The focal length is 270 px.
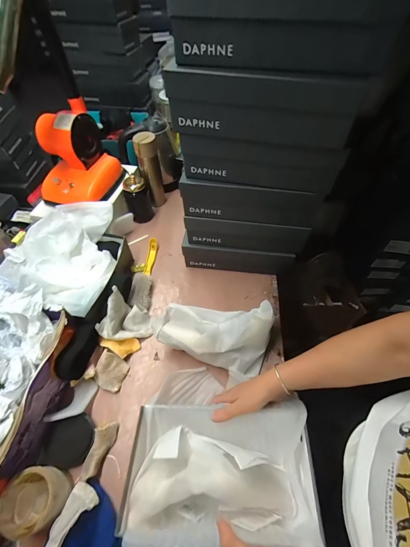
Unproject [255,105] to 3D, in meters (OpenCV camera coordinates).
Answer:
(0.075, -0.250, 0.397)

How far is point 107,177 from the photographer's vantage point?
0.784 meters

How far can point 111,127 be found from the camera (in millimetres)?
981

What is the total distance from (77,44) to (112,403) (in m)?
1.262

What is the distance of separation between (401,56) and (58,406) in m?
1.208

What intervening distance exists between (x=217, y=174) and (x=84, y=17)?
92.1 centimetres

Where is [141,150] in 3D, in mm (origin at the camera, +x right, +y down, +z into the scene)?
(-179, -348, 753)

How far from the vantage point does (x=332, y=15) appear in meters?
0.315

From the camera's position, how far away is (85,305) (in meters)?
0.594

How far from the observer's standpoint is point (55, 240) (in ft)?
2.155

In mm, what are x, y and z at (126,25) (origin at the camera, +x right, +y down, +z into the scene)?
(-283, -896, 965)

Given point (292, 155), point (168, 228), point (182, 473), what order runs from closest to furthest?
point (182, 473), point (292, 155), point (168, 228)

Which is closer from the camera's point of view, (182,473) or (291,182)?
(182,473)

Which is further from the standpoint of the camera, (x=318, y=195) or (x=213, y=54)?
(x=318, y=195)

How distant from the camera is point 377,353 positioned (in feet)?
1.193

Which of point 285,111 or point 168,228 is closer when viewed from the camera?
point 285,111

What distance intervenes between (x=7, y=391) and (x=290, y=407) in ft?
1.602

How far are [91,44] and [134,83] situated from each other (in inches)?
7.18

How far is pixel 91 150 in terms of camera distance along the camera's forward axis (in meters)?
0.746

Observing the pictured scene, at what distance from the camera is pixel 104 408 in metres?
0.566

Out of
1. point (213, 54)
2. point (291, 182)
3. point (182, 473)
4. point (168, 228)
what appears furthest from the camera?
point (168, 228)

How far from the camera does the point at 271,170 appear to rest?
503 millimetres

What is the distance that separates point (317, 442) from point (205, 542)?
247 mm
